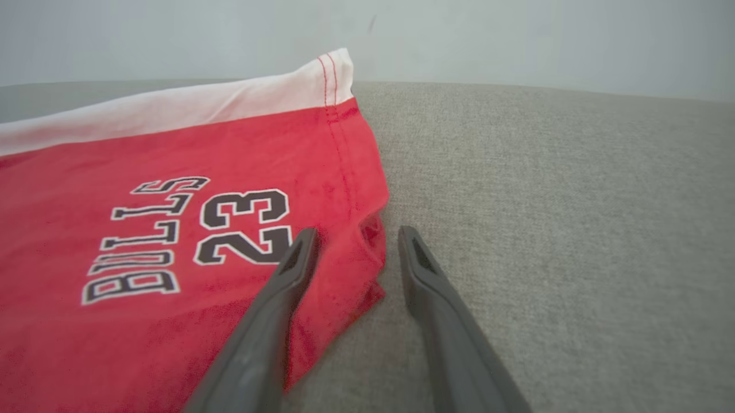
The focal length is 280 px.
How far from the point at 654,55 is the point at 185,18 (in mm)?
620

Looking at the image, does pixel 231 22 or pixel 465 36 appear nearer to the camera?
pixel 465 36

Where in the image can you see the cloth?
(172, 172)

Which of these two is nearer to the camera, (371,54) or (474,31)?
(474,31)

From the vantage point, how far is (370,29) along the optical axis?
0.36 meters

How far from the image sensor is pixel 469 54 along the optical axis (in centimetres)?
35.5

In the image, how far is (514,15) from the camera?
1.031 feet

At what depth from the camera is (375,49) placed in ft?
1.24

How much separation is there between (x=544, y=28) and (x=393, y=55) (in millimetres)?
181

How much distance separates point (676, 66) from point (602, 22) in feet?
0.35

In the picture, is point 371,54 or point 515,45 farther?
point 371,54

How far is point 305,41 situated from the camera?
390 mm

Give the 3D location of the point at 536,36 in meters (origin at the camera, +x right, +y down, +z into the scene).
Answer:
(0.198, -0.225, 0.324)

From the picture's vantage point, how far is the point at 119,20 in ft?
1.38

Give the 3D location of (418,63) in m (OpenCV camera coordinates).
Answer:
(0.067, -0.221, 0.377)

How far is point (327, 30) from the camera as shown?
14.77 inches

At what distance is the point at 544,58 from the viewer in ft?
1.10

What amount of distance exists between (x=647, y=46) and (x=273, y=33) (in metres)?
0.47
